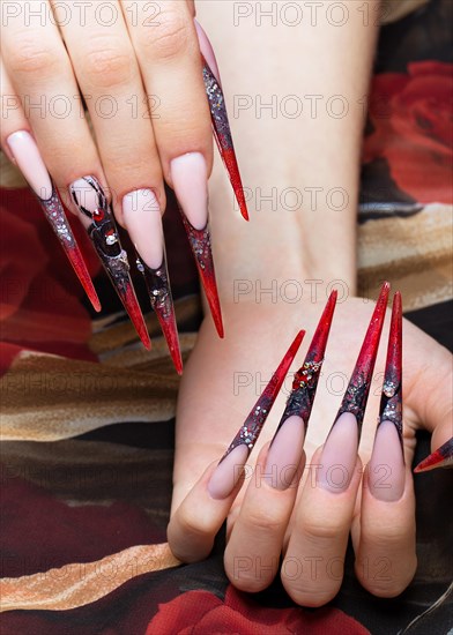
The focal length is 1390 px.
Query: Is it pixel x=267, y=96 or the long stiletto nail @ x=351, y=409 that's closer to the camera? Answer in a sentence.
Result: In the depth comparison of pixel x=267, y=96 and the long stiletto nail @ x=351, y=409, the closer one is the long stiletto nail @ x=351, y=409.
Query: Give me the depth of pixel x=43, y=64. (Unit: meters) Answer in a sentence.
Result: In this image, the depth of pixel x=43, y=64 is roughly 0.365 meters.
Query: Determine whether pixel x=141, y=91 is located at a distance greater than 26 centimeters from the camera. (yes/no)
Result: yes
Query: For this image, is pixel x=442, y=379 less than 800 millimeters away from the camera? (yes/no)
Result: yes
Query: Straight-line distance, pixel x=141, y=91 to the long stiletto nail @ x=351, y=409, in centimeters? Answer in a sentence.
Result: The long stiletto nail @ x=351, y=409 lies at a distance from pixel x=141, y=91 of about 10.2 centimeters.
